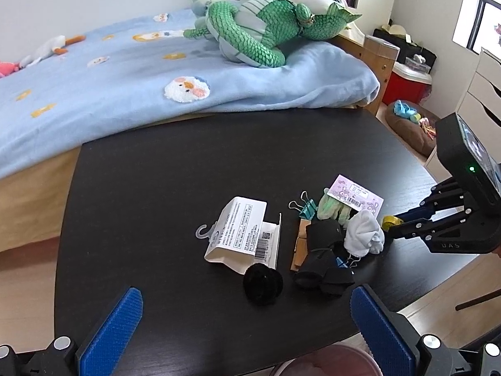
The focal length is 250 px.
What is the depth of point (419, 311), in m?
0.594
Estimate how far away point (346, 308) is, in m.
0.227
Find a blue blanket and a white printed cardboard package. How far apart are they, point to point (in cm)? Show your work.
Blue blanket: pixel (135, 72), depth ≈ 49.7 cm
White printed cardboard package: pixel (242, 239), depth ≈ 22.6 cm
Gap across the image ≈ 45.8 cm
Depth gap = 49.7 - 22.6 = 27.1 cm
Straight-line distance = √(gap across the image² + depth gap²) = √(45.8² + 27.1²) = 53.2 cm
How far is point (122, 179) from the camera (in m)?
0.318
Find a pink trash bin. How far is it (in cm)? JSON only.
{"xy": [354, 371], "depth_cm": 38.2}
